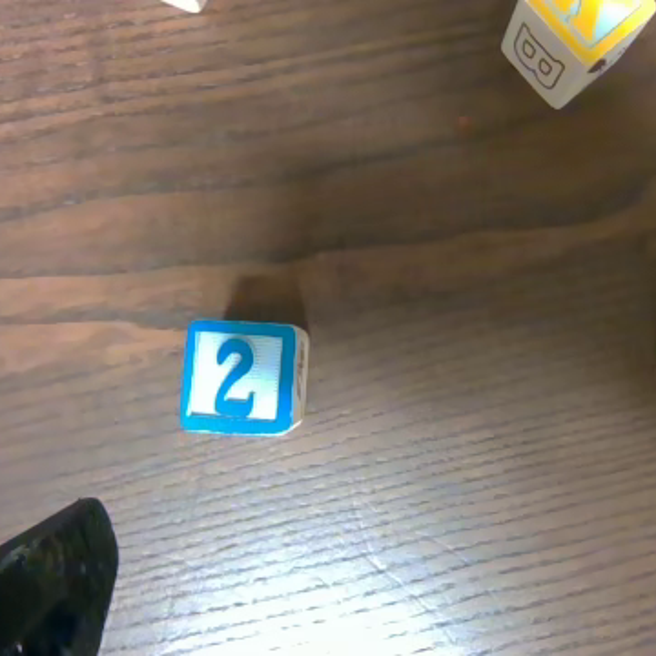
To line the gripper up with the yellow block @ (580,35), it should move 2.0 inches to the right and 3.0 inches up.
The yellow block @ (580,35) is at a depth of 6.8 inches.
